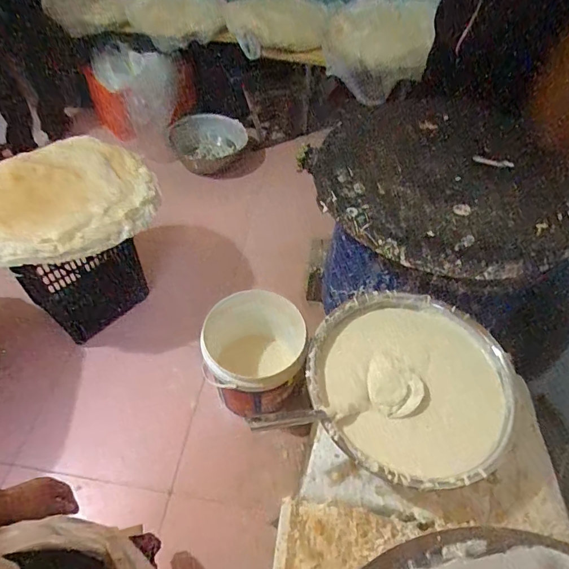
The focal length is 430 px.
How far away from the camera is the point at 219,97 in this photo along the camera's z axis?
89.18 inches

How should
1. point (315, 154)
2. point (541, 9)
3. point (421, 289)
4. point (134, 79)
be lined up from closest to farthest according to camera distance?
point (541, 9), point (421, 289), point (315, 154), point (134, 79)

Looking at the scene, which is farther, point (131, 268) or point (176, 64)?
point (176, 64)

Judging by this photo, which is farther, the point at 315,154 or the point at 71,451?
the point at 71,451

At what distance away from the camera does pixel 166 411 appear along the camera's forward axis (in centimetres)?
146.5

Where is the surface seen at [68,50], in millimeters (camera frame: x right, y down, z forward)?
(-998, -1079, 2001)

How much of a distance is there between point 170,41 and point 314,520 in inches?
75.61

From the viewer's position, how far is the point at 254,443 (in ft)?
4.52

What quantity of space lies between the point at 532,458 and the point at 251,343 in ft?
2.94

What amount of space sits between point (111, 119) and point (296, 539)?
7.840ft

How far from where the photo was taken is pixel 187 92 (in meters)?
2.31

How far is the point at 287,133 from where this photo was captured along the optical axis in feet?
7.76

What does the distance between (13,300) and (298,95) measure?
152.9cm

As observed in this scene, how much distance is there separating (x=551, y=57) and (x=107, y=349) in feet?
5.01

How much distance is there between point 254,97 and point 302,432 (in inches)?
63.40

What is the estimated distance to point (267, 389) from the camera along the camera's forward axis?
4.034ft

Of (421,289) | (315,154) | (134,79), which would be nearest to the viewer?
(421,289)

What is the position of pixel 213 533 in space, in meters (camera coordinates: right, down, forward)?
(-0.199, 0.701, 1.221)

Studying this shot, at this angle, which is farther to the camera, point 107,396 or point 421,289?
point 107,396

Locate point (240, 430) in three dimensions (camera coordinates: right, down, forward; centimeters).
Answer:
(-14.3, 47.2, 140.0)

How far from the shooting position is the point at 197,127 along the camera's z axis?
2228mm

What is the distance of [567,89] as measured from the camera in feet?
2.88

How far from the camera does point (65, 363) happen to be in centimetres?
150.7
